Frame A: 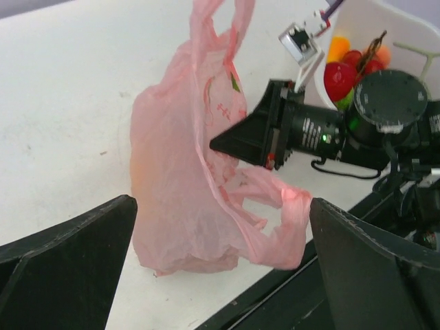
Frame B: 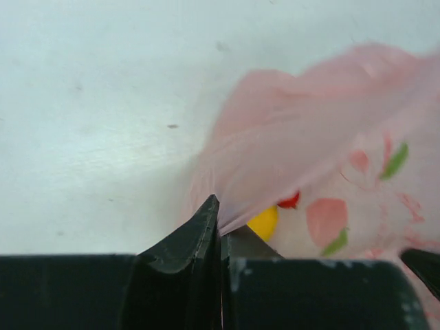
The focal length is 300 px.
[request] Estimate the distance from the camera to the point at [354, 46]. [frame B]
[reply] Estimated at 18 inches.
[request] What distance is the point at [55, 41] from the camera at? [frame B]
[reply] 15 inches.
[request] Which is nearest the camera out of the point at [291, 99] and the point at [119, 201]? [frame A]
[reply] The point at [119, 201], it seems.
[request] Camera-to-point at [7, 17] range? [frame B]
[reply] Depth: 14 inches.
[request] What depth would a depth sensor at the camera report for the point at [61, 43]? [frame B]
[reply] Its depth is about 15 inches.
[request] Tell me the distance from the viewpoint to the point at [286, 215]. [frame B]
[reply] That's 17 inches.
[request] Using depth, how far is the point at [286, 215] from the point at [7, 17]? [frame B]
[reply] Roughly 17 inches in a straight line.
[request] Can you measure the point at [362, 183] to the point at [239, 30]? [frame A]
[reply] Somewhere around 18 inches.
